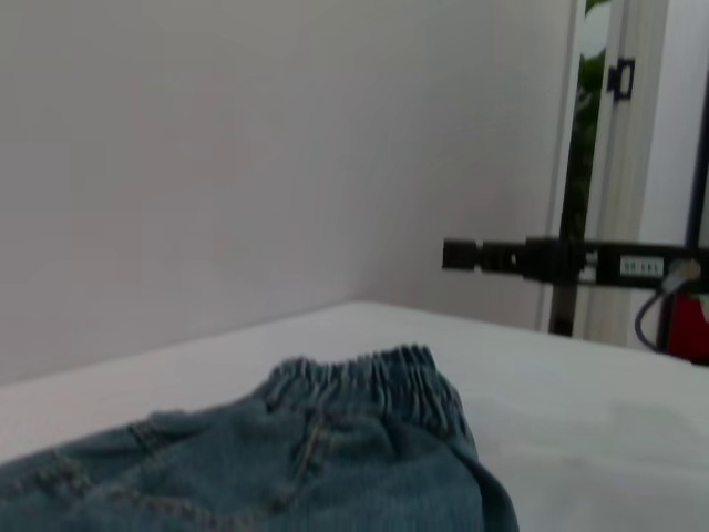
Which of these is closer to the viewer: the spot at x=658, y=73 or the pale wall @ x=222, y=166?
Going with the pale wall @ x=222, y=166.
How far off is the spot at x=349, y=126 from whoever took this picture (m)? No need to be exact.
Close to 0.75 metres.
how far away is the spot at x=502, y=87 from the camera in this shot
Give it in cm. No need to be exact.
106 centimetres or so.
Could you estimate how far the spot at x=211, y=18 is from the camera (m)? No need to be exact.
Estimated at 0.57 metres.
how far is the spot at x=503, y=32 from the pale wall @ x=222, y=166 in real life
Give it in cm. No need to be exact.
Estimated: 61 centimetres.
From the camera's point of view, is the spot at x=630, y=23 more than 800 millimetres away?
yes
